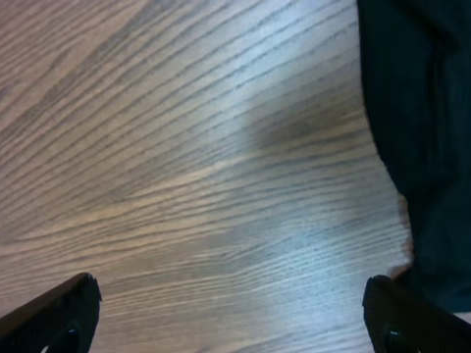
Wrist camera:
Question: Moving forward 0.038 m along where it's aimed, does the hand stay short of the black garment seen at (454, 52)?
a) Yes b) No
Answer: a

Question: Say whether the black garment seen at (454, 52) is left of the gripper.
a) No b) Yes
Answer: a

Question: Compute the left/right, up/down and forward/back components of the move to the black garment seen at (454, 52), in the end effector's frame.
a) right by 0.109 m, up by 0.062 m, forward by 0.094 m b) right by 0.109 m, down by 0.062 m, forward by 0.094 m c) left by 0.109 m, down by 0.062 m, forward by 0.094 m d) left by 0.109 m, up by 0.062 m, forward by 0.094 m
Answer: a

